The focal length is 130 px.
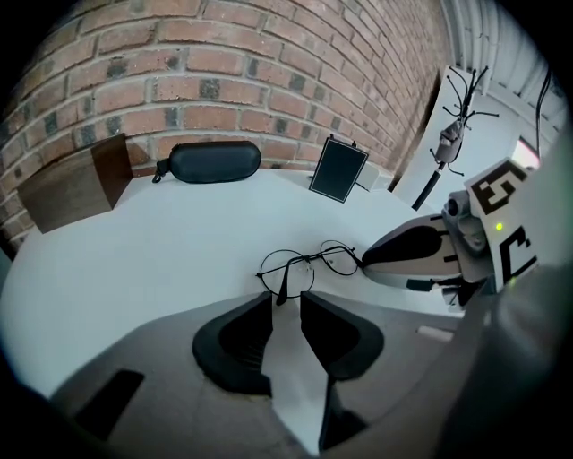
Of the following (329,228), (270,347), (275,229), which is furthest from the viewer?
(329,228)

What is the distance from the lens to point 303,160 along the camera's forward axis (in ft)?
1.35

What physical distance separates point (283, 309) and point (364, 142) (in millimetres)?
689

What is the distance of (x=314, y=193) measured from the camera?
11.66 inches

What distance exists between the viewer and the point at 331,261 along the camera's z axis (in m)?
0.16

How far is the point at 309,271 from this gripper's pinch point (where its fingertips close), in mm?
38

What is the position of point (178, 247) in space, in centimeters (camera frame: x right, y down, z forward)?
(-11.5, 2.3, 12.1)

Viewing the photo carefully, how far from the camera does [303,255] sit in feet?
0.52

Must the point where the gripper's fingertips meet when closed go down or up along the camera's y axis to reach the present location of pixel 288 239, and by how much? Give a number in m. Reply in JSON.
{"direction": "up", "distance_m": 0.037}

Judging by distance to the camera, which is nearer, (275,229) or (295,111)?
(275,229)

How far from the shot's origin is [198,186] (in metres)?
0.21

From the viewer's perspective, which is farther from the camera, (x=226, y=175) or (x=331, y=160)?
(x=331, y=160)

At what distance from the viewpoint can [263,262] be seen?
5.46 inches

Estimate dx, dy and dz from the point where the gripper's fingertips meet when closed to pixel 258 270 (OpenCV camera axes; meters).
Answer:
(-0.036, -0.010, 0.020)

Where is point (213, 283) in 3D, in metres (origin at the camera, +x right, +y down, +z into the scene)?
(-0.066, 0.051, 0.108)

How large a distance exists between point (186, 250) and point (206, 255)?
0.02 meters

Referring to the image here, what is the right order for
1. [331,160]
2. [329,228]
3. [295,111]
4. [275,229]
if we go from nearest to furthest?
[275,229], [329,228], [331,160], [295,111]

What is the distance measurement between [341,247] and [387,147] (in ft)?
2.73

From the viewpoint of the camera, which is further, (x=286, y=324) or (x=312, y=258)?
(x=312, y=258)

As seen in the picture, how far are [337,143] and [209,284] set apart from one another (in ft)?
0.95

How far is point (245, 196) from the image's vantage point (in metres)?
0.22

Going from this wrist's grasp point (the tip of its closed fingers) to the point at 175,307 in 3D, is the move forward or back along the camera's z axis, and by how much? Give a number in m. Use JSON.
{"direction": "back", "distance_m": 0.027}

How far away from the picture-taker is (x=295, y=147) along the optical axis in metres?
0.36

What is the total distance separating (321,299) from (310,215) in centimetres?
15.8

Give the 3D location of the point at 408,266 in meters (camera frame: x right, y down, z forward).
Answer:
(0.117, 0.038, 0.101)

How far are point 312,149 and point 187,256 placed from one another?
17.22 inches

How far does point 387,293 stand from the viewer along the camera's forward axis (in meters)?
0.14
